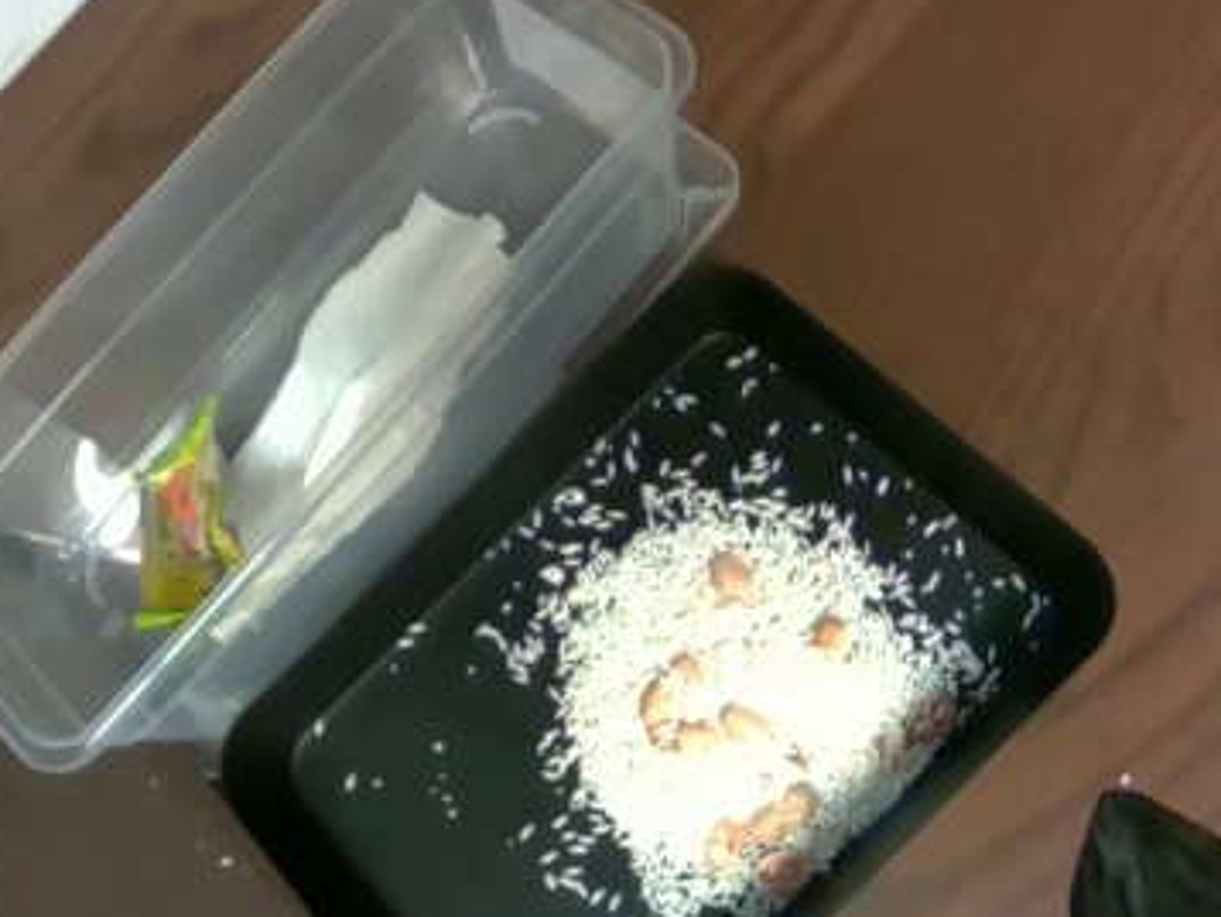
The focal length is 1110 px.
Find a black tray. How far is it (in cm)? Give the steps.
Location: (398, 709)
Endpoints: (460, 508), (847, 895)
Size in the image = sqrt((847 - 460)^2 + (895 - 508)^2) = 547 px
Physical size ≈ 19.6 cm
Depth = focal length * physical size / size in the image = 1110 * 19.6 / 547 = 39.8 cm
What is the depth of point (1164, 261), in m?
0.405
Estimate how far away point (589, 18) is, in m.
0.387
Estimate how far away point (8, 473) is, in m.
0.423
